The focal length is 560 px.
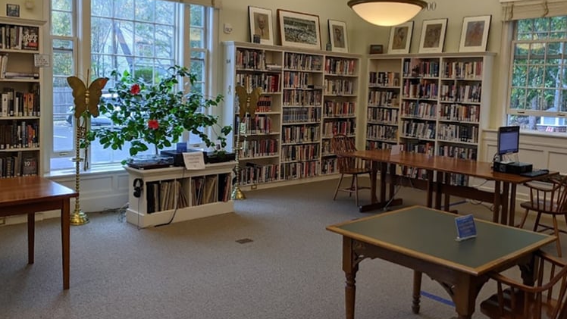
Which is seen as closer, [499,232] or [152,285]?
[499,232]

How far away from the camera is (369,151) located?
712 centimetres

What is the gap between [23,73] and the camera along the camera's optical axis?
227 inches

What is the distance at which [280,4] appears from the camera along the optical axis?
8134 millimetres

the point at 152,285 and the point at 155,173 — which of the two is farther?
the point at 155,173

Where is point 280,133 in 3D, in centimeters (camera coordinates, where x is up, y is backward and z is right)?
(37, -804, -4)

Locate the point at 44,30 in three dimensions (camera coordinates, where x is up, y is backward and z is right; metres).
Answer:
(1.33, -5.80, -2.47)

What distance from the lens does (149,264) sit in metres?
4.64

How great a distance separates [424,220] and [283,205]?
12.0ft

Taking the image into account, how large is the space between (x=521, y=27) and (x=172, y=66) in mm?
4641

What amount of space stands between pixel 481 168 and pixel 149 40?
13.7 ft

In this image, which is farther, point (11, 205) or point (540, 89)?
point (540, 89)

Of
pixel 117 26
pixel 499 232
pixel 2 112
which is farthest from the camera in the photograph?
pixel 117 26

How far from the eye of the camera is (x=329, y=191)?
25.9ft

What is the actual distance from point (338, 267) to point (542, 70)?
173 inches

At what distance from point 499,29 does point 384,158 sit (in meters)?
2.65

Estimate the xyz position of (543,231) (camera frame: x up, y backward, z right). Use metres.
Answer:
(-0.78, -5.98, 2.82)

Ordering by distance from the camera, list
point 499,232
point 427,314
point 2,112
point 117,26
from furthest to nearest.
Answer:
point 117,26, point 2,112, point 427,314, point 499,232

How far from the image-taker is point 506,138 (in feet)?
18.3

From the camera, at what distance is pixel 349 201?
727cm

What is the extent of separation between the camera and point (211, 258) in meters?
4.82

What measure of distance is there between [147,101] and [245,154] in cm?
180

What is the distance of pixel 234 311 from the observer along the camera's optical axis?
3716mm
